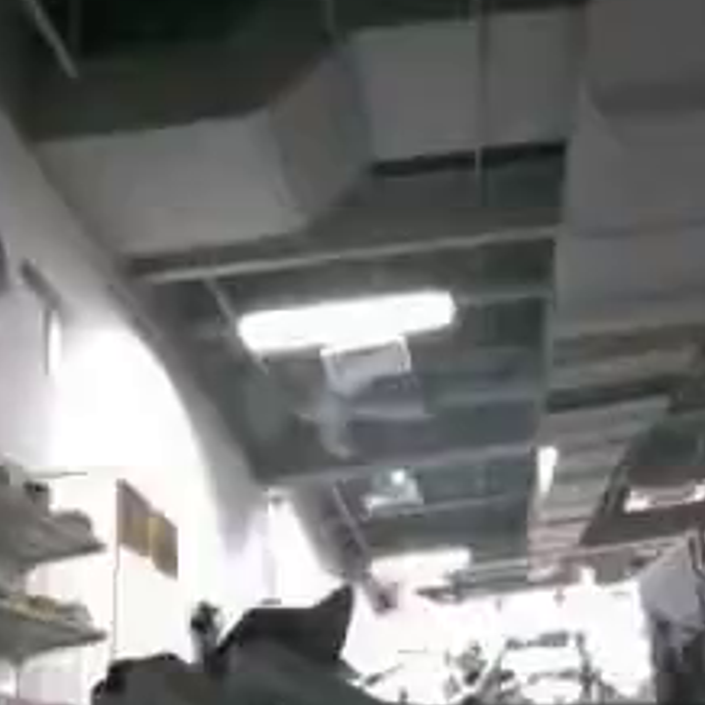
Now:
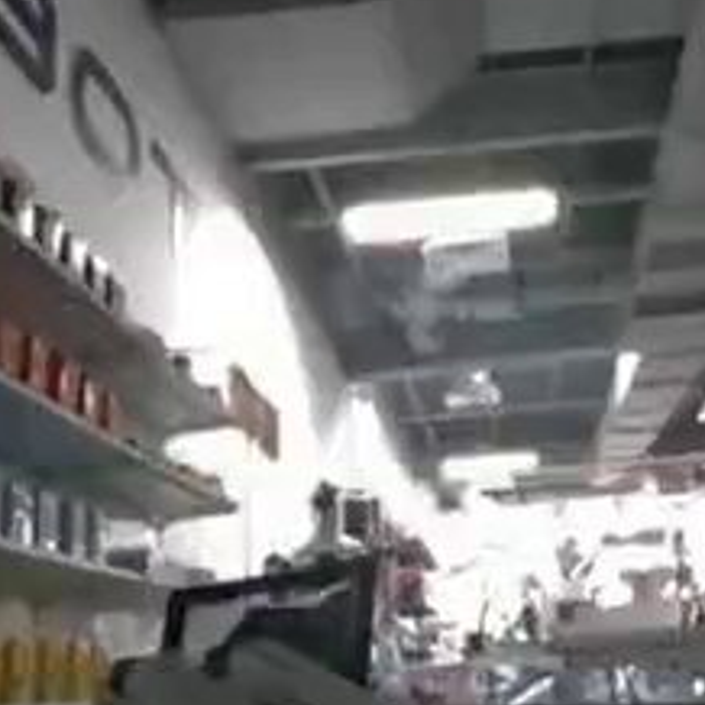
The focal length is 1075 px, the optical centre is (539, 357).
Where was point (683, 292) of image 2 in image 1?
[595, 385]
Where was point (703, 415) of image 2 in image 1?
[630, 504]
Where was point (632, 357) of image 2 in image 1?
[551, 450]
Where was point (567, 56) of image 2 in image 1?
[457, 161]
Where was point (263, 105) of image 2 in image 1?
[150, 218]
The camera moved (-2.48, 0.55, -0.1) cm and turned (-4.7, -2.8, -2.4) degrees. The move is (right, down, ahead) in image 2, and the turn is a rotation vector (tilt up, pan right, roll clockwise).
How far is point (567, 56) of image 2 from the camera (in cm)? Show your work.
In image 1: (457, 161)
Lens distortion: small
Without the rotation = (457, 161) rotated by (4.7, 2.8, 2.4) degrees = (519, 67)
Shift in x = 519 − 567 = -48 px
Pixels from centre = 519 − 539 = -20 px
Depth = (focal length × move right − pixels from centre × move ahead) / shift = (1075 × (-2.48) − (-20) × (-0.1)) / (-48) = (-2666 − 2) / (-48) = -2668 / (-48) = 55.6 cm
